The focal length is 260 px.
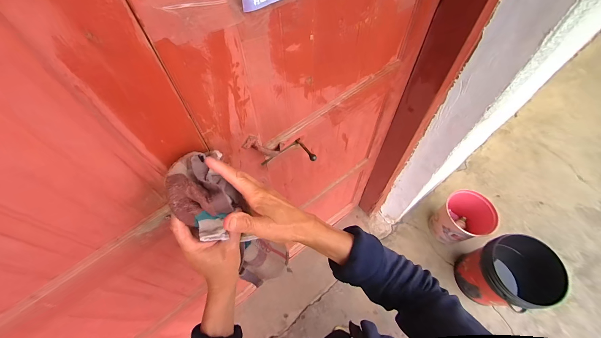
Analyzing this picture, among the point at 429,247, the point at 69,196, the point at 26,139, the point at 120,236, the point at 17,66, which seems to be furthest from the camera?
the point at 429,247

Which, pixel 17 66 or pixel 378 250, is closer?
pixel 17 66

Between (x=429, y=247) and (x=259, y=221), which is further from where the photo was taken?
(x=429, y=247)

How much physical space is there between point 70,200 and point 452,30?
83.1cm

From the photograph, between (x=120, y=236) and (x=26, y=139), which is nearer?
(x=26, y=139)

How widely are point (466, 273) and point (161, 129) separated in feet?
5.142

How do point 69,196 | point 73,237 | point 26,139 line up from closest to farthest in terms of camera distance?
point 26,139
point 69,196
point 73,237

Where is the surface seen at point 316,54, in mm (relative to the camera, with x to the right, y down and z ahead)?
(30, -217, 488)

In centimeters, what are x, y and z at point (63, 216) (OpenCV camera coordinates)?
(-33.8, 6.8, 36.7)

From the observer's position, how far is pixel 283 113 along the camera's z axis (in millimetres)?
550

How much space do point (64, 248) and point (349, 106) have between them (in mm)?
643

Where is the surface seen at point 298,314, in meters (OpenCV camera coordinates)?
(-0.010, 0.756, 1.334)

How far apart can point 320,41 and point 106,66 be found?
0.338 meters

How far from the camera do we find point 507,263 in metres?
1.340

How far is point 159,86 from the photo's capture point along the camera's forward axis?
329mm

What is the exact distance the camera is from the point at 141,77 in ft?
1.009

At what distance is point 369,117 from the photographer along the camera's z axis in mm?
845

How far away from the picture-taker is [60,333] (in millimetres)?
528

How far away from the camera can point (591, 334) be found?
1.328 metres

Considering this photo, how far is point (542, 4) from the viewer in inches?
20.83

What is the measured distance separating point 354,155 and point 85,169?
82.8cm

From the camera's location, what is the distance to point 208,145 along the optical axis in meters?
0.452

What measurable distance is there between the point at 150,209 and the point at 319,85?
0.417m
